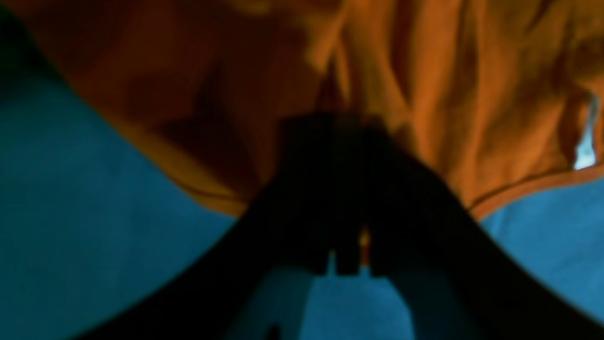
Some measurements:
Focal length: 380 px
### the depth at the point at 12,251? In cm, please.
Maybe 13.8 centimeters.

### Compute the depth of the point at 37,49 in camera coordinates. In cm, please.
Maybe 12.3 centimeters.

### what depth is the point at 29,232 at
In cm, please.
13.7 centimeters or so.

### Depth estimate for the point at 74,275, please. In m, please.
It's 0.143 meters away.

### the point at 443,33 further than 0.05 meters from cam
yes

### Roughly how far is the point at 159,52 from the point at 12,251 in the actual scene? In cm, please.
About 8.3 centimeters.

